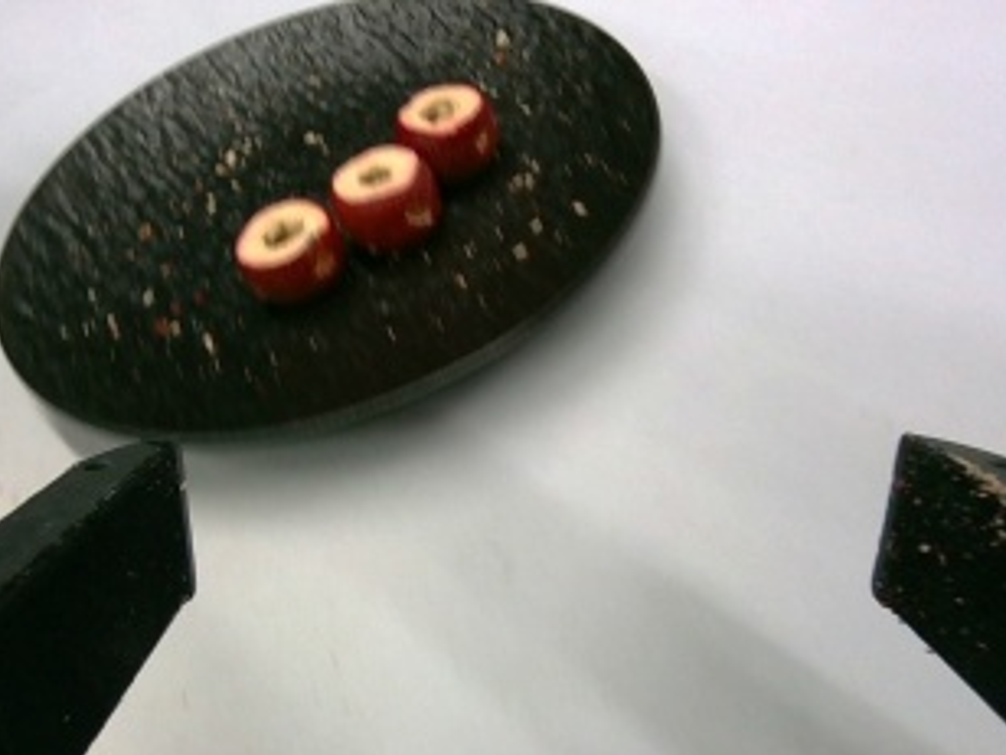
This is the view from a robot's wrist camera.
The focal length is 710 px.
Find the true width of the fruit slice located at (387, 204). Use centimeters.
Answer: 2.9cm wide.
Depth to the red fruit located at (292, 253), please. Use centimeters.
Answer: The depth is 18.9cm.
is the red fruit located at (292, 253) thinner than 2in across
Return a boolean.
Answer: true
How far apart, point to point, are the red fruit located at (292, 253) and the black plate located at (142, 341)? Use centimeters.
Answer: Straight line: 5.3cm.
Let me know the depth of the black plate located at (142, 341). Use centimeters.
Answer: It's 20.1cm away.
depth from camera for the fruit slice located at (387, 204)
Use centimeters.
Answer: Estimated at 19.4cm.
